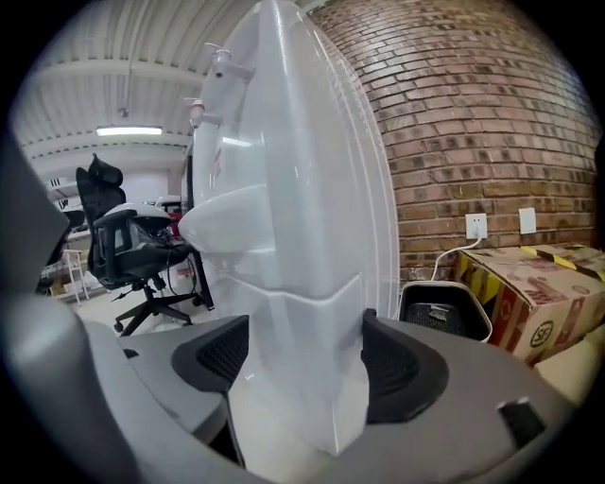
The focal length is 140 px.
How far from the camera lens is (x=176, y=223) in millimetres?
835

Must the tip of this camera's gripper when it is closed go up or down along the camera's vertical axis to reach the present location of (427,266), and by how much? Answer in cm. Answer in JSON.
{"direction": "down", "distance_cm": 2.9}

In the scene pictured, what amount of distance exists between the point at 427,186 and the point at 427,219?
0.397 feet

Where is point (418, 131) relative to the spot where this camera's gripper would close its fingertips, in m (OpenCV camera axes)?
(0.432, -0.477, 0.258)

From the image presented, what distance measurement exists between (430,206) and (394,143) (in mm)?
279

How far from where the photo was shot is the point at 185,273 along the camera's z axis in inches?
42.96

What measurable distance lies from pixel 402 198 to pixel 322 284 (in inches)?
22.48

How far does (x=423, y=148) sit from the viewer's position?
0.373 metres

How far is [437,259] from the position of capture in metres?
0.417

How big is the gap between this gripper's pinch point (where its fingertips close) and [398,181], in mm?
586

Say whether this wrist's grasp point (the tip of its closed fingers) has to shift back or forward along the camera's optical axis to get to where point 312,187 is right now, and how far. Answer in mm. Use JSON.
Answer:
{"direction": "back", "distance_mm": 46}

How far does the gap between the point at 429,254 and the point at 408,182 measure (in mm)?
280

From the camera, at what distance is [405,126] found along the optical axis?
1.271 feet

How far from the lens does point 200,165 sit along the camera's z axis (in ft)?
0.509

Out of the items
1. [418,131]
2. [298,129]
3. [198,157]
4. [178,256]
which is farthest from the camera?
[178,256]

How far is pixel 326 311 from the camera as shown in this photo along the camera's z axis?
0.065 metres

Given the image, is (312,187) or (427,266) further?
(427,266)

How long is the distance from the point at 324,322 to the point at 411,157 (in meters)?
0.633

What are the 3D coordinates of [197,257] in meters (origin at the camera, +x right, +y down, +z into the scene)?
(-0.685, 0.082, 0.776)

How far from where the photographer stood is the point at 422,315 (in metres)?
0.319

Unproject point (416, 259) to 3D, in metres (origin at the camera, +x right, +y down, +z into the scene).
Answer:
(0.428, 0.057, 0.466)

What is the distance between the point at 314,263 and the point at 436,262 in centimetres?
60.1

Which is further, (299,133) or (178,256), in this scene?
(178,256)

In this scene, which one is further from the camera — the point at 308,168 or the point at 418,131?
the point at 418,131

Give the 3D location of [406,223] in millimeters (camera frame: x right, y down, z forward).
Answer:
(382, -80, 473)

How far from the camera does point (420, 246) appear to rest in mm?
452

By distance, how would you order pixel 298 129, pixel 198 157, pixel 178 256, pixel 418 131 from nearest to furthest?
pixel 298 129
pixel 198 157
pixel 418 131
pixel 178 256
